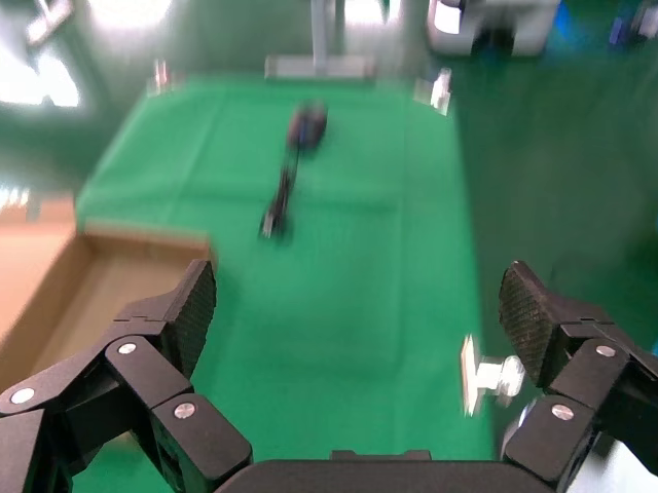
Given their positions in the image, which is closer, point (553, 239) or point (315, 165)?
point (315, 165)

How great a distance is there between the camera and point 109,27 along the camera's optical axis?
264.6 cm

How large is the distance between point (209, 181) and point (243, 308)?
0.242m

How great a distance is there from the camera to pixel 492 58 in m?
2.279

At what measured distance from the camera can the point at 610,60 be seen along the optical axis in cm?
224.5

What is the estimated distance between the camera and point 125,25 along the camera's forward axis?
2.652m

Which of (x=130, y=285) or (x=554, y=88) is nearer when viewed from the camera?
(x=130, y=285)

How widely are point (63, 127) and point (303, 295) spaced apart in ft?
6.634

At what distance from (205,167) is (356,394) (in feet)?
1.418

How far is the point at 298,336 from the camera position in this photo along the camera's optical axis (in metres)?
0.536

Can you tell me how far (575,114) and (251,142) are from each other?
70.16 inches

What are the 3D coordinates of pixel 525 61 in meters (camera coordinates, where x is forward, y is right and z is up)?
(2.254, 0.994, 0.938)

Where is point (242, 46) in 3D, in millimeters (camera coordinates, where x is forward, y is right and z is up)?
(2459, -477, 1097)

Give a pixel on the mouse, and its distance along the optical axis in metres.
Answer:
(307, 124), 0.746 metres

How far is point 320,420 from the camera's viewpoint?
0.476 meters

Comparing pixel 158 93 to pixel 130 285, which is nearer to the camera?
pixel 130 285

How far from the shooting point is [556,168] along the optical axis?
5.831 ft

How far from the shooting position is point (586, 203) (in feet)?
5.444
